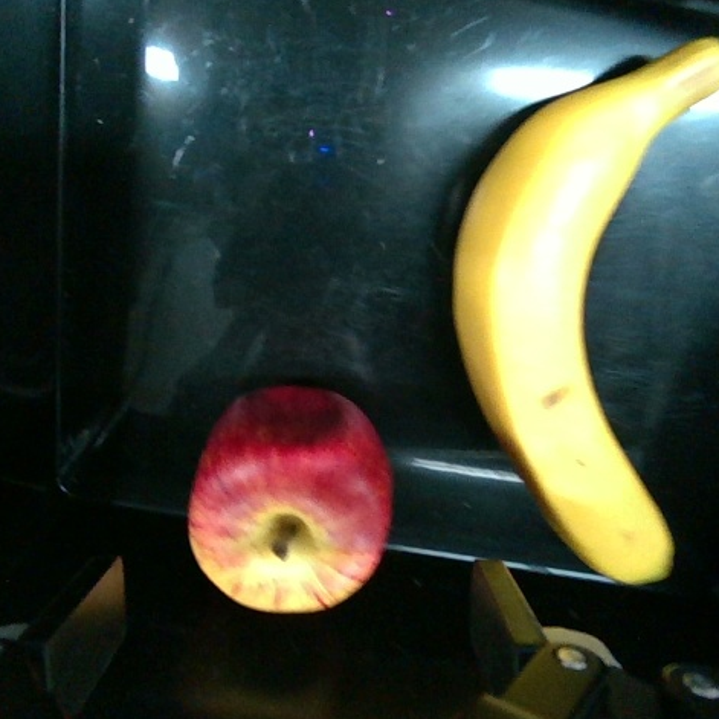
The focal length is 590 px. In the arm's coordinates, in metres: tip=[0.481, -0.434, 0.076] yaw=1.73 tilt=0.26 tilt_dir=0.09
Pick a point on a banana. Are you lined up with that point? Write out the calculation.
Banana: pixel (544, 299)
Spot straight below the gripper: (300, 559)
Error right in the image ≈ 0.076 m
Error up in the image ≈ 0.070 m
Image right, in the arm's axes = (cos(yaw), sin(yaw)) = (cos(1.73), sin(1.73)) = (-0.159, 0.987)
Image up, in the arm's axes = (-sin(yaw), cos(yaw)) = (-0.987, -0.159)
Move = error right · image right + error up · image up = 0.076 · (-0.159, 0.987) + 0.070 · (-0.987, -0.159) = (-0.081, 0.064) m
Target = tip + move = (0.481, -0.434) + (-0.081, 0.064) = (0.400, -0.370) m
Length of the move = √((-0.081)² + 0.064²) = 0.103 m
Lined up (within 0.02 m)? 0.103 ≥ 0.02, so no
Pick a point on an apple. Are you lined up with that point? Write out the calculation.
Apple: pixel (289, 496)
Spot straight below the gripper: (300, 559)
Error right in the image ≈ -0.002 m
Error up in the image ≈ 0.021 m
Image right, in the arm's axes = (cos(yaw), sin(yaw)) = (cos(1.73), sin(1.73)) = (-0.159, 0.987)
Image up, in the arm's axes = (-sin(yaw), cos(yaw)) = (-0.987, -0.159)
Move = error right · image right + error up · image up = -0.002 · (-0.159, 0.987) + 0.021 · (-0.987, -0.159) = (-0.020, -0.005) m
Target = tip + move = (0.481, -0.434) + (-0.020, -0.005) = (0.461, -0.439) m
Length of the move = √((-0.020)² + (-0.005)²) = 0.021 m
Lined up (within 0.02 m)? 0.021 ≥ 0.02, so no
